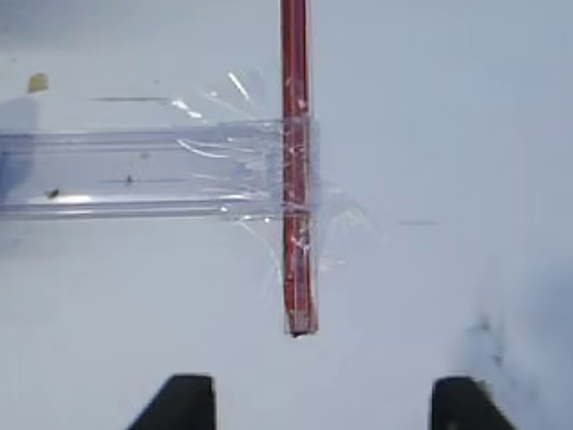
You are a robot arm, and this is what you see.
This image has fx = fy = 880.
[INFO] the spot at pixel 474,55 observed depth: 36.1 centimeters
[INFO] the red rod at pixel 291,67 distance from lens: 36.2 centimeters
[INFO] measured depth of the spot at pixel 436,167: 34.4 centimeters
